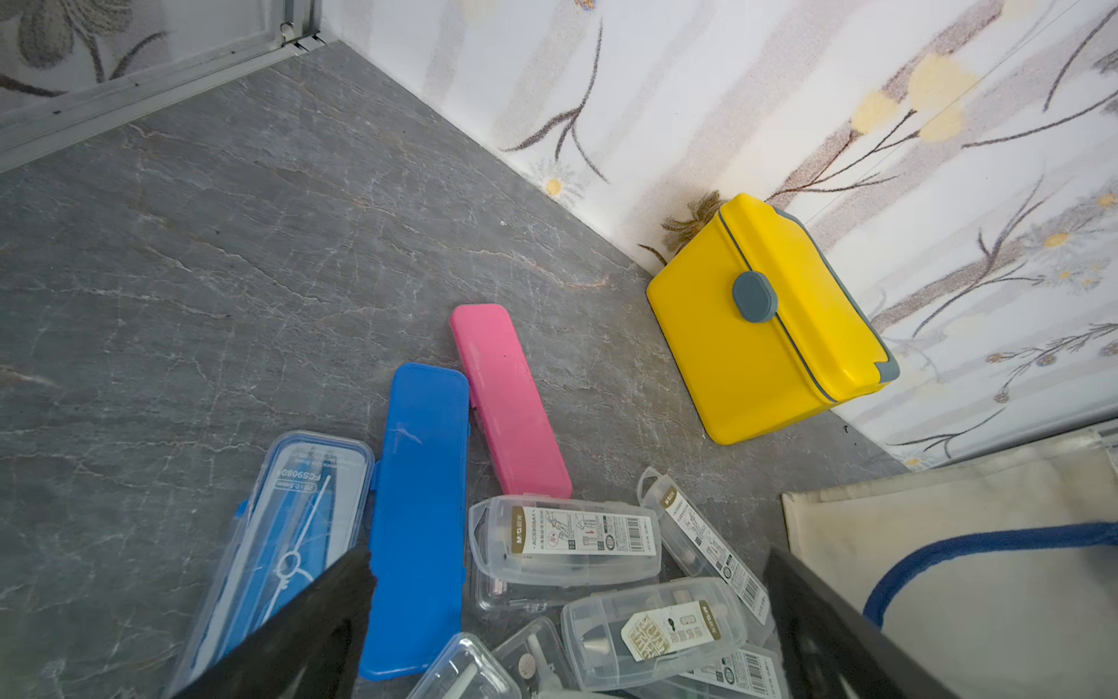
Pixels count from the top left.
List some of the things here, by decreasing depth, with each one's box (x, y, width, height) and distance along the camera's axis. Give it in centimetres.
yellow box: [647, 195, 252, 249], 36.2 cm
clear plastic case: [637, 467, 138, 178], 30.2 cm
pink pencil case: [450, 304, 122, 195], 27.0 cm
clear plastic case: [468, 495, 193, 92], 21.8 cm
clear plastic case: [468, 556, 190, 58], 21.8 cm
clear plastic case: [561, 578, 187, 113], 21.6 cm
blue pencil case: [359, 363, 110, 317], 21.1 cm
clear plastic case: [493, 617, 85, 82], 20.8 cm
blue pencil case: [167, 431, 206, 265], 19.0 cm

